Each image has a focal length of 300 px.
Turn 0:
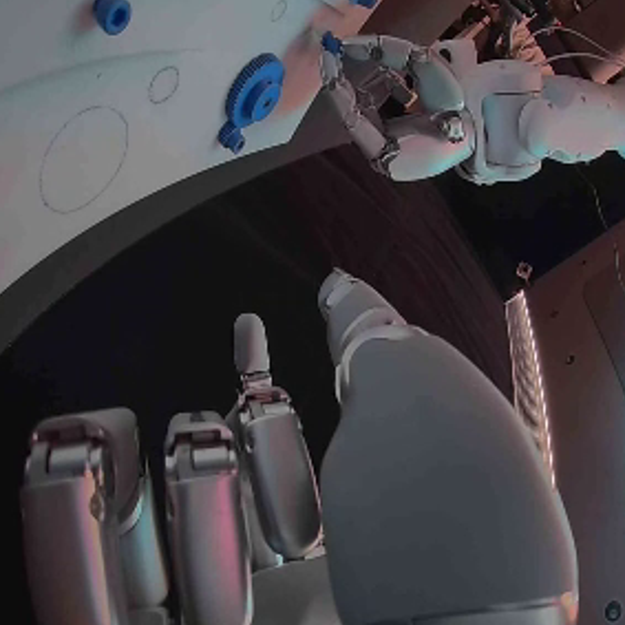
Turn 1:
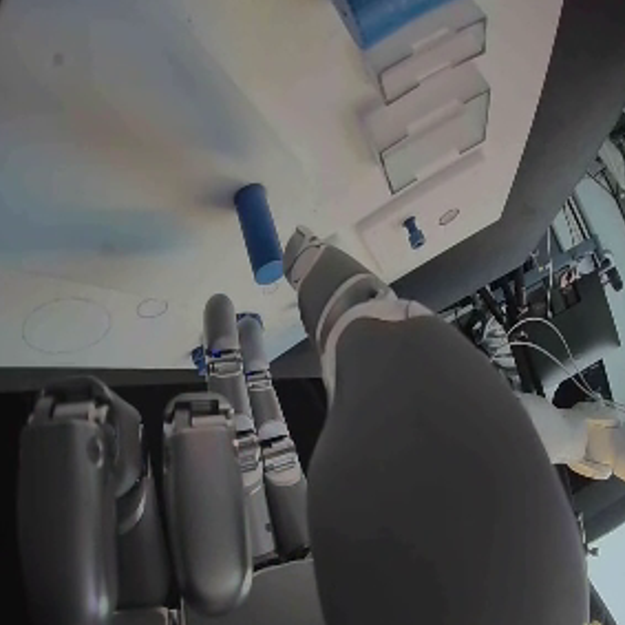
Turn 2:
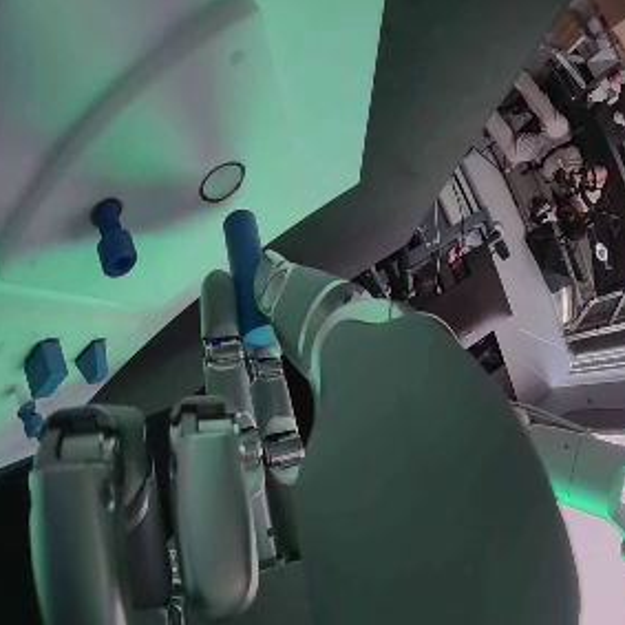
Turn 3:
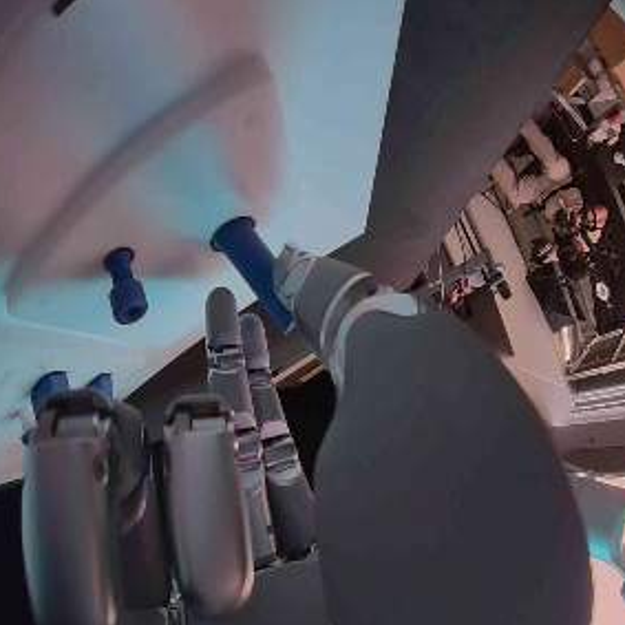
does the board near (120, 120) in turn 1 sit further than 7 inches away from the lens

No

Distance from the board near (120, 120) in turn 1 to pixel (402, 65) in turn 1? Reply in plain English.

From pixel (402, 65) in turn 1 to the board near (120, 120) in turn 1 it is 4.4 inches.

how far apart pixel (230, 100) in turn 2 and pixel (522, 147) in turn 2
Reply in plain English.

Measured point to point, pixel (230, 100) in turn 2 and pixel (522, 147) in turn 2 are 111.0 inches apart.

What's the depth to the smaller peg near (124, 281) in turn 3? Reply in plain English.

The smaller peg near (124, 281) in turn 3 appears at a camera distance of 3.8 inches.

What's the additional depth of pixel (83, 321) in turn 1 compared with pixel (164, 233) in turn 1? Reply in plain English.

The extra depth of pixel (83, 321) in turn 1 over pixel (164, 233) in turn 1 is 1.2 inches.

